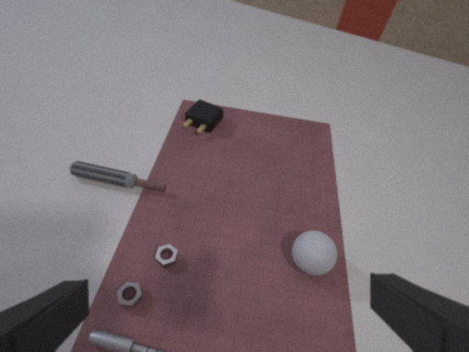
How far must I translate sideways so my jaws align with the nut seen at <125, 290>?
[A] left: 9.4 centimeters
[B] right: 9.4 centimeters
A
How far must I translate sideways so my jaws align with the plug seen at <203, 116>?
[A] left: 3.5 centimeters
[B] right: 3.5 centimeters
A
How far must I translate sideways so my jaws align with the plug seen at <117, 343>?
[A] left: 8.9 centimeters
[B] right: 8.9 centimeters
A
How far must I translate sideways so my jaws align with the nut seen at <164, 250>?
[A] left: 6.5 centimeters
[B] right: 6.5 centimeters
A
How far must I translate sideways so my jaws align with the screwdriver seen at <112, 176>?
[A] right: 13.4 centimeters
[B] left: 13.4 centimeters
B
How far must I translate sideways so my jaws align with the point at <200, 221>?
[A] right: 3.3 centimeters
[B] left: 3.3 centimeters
B
